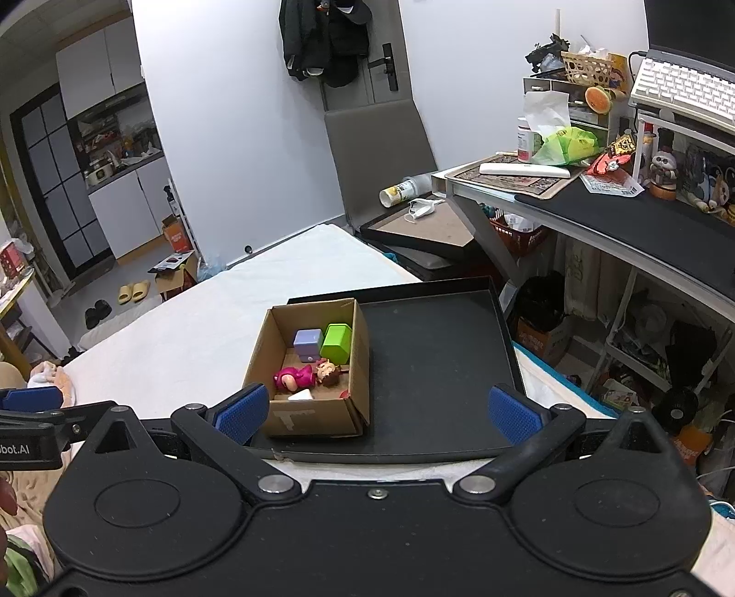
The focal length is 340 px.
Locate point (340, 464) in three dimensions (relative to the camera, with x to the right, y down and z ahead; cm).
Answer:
(-5.2, 21.7, 42.8)

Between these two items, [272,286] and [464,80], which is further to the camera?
[464,80]

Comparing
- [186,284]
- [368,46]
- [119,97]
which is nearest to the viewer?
[368,46]

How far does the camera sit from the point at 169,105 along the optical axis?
49.05 inches

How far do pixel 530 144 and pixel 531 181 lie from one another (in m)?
0.13

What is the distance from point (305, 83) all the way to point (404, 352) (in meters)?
1.69

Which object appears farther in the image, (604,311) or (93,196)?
(93,196)

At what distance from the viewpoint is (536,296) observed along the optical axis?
0.92 meters

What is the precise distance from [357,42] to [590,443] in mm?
1581

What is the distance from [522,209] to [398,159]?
776mm

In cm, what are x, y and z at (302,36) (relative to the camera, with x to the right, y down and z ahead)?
(-33.3, -117.5, 114.3)

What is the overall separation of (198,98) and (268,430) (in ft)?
5.45

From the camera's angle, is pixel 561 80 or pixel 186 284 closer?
pixel 561 80

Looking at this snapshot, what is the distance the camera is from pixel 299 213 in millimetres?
1946

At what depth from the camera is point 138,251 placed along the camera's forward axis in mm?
2423

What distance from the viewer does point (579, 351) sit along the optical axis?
102.7 cm

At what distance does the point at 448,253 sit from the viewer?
2.633 ft

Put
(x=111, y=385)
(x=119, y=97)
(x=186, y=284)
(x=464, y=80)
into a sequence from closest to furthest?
(x=111, y=385) < (x=464, y=80) < (x=186, y=284) < (x=119, y=97)

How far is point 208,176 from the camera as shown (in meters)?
1.55

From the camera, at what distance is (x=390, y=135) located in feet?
3.64

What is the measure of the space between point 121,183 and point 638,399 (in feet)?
10.94

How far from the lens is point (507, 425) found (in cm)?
10.7

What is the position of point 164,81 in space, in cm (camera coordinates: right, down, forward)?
(-104.6, -108.6, 116.5)
